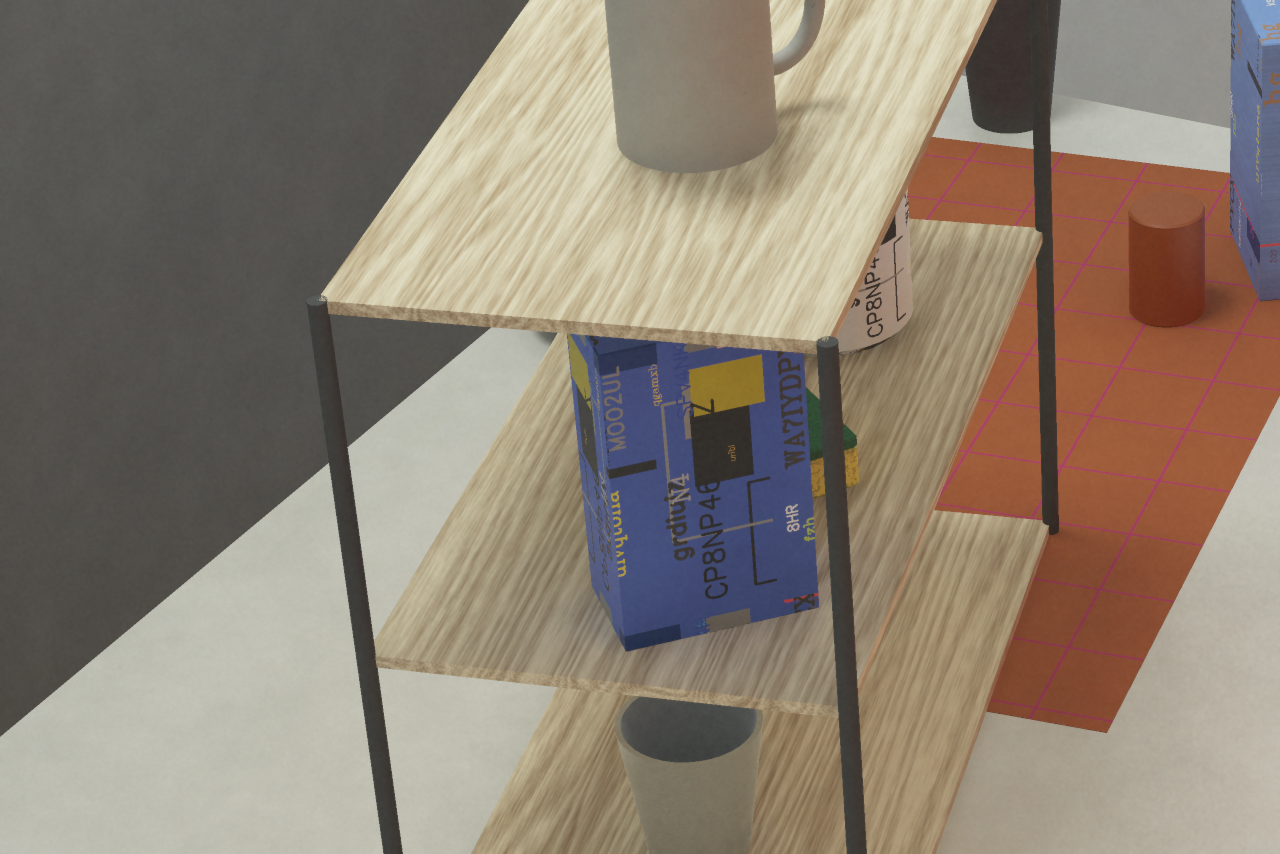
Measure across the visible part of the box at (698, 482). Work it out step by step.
Actual span ≈ 10.6 cm
Edges: (583, 494), (810, 471)
Apparent span = √((810 − 583)² + (494 − 471)²) = 228 px
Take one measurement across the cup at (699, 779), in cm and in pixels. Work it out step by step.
Actual span ≈ 6.5 cm
Edges: (626, 772), (755, 786)
Apparent span = √((755 − 626)² + (786 − 772)²) = 130 px
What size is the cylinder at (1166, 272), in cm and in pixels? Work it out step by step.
Actual span ≈ 8.3 cm
Edges: (1166, 191), (1166, 326)
Apparent span = 326 − 191 = 135 px
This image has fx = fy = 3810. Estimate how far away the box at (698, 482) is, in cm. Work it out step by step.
Depth = focal length × actual span / apparent span = 3810 × 10.6 / 228 = 177.1 cm
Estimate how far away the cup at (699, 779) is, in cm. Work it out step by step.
Depth = focal length × actual span / apparent span = 3810 × 6.5 / 130 = 190.5 cm
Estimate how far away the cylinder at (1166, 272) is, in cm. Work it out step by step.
Depth = focal length × actual span / apparent span = 3810 × 8.3 / 135 = 234.2 cm
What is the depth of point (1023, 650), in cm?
206.4
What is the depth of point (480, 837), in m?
1.948
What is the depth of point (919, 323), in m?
1.983
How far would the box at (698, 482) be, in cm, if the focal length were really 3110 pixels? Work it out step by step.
Depth = focal length × actual span / apparent span = 3110 × 10.6 / 228 = 144.6 cm
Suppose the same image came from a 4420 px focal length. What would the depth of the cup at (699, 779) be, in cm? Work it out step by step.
Depth = focal length × actual span / apparent span = 4420 × 6.5 / 130 = 221.0 cm
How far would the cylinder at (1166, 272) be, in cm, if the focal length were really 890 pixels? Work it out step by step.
Depth = focal length × actual span / apparent span = 890 × 8.3 / 135 = 54.7 cm
